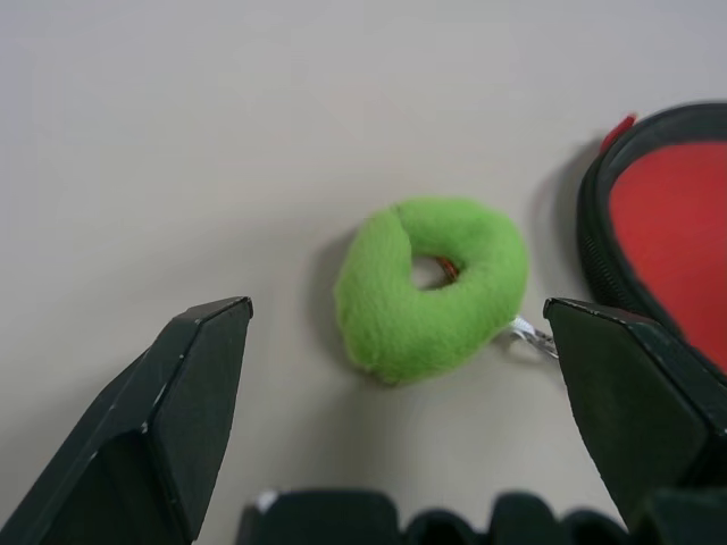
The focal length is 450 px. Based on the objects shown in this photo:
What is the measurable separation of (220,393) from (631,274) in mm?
127

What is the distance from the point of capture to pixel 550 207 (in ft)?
0.563

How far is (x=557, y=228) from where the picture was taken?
166 millimetres

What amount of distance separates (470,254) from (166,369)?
9.5 cm

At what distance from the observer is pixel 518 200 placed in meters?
0.172

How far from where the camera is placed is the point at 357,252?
13.1cm

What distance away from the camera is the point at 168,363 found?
67 mm

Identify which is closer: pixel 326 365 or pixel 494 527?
pixel 494 527

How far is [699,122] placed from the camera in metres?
0.192

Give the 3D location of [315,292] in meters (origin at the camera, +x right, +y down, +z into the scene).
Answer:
(-0.015, 0.006, 0.141)

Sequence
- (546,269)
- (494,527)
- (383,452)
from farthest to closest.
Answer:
(546,269) → (383,452) → (494,527)

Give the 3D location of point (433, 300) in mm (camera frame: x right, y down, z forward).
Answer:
(19, 7, 123)

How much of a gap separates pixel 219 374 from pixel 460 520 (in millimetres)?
47

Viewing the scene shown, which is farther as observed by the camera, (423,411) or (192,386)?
(423,411)

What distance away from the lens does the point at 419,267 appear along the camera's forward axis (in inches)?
5.77

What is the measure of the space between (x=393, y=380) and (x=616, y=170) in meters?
0.124

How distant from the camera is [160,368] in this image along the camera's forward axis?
2.60 inches
